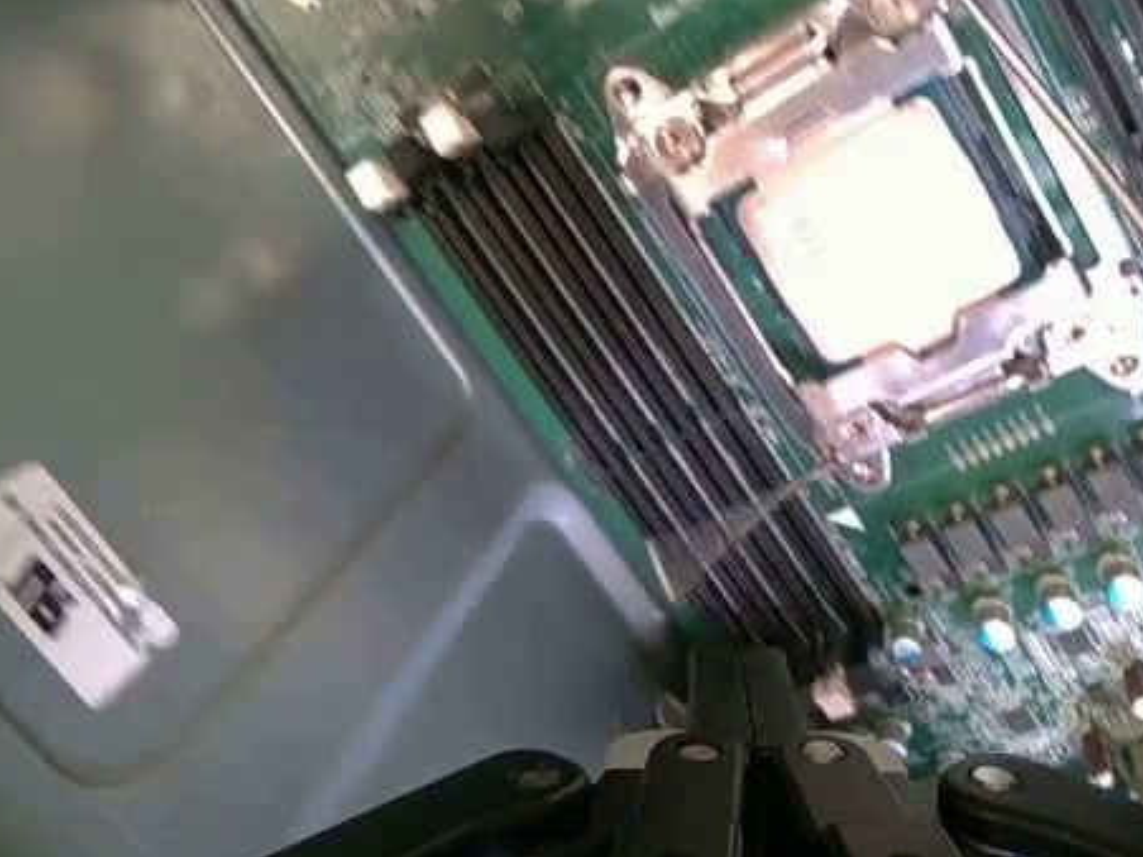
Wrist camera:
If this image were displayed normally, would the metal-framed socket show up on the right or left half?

right

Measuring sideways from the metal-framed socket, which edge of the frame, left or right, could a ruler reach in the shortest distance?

right

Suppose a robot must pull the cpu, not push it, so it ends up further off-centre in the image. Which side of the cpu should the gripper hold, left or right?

right

